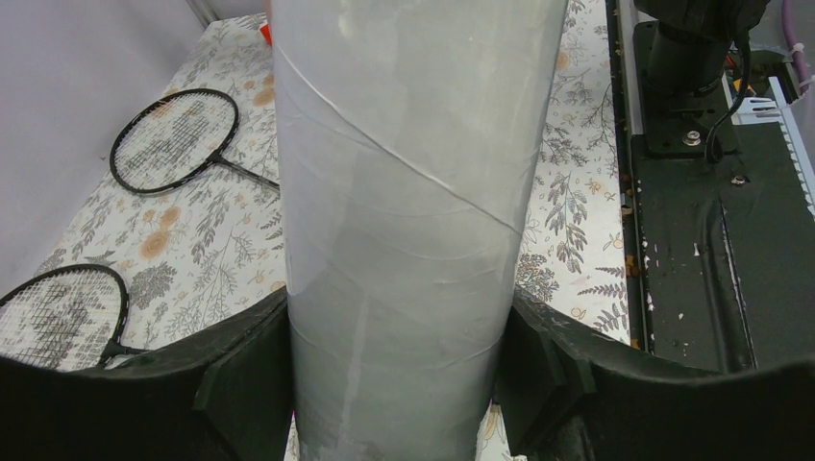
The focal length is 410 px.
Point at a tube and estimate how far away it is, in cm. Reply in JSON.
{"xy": [414, 77], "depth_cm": 7.0}
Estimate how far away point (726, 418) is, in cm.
4.4
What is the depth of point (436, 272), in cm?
8.3
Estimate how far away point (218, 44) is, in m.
0.747
